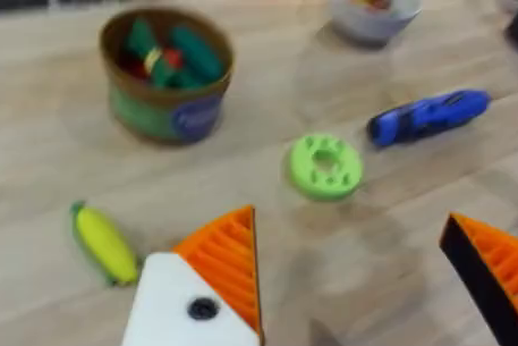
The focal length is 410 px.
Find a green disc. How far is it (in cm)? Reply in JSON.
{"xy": [325, 165], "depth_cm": 51.1}
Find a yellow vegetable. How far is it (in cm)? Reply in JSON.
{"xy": [102, 242], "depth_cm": 37.8}
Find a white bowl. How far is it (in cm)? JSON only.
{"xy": [368, 26], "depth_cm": 61.3}
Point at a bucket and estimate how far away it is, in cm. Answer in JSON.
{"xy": [164, 114], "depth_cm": 42.0}
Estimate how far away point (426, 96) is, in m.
0.635
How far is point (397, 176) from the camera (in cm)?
53.1
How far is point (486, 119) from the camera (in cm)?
63.2
